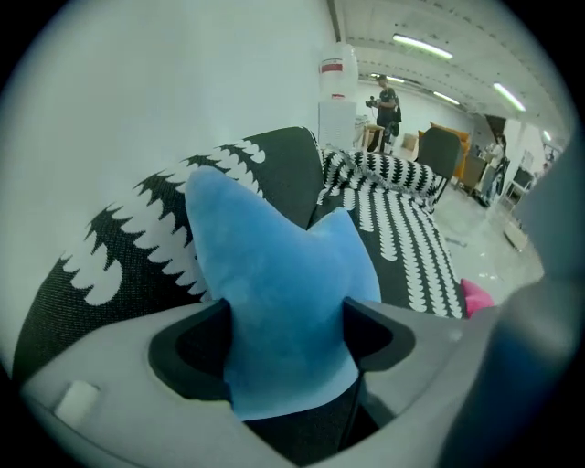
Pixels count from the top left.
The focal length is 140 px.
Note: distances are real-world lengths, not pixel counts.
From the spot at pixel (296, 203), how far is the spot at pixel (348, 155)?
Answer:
roughly 44.9 cm
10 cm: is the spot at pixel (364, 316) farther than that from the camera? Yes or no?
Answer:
no
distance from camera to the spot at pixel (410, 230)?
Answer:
roughly 39.5 cm
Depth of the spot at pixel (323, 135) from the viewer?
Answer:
roughly 100.4 cm
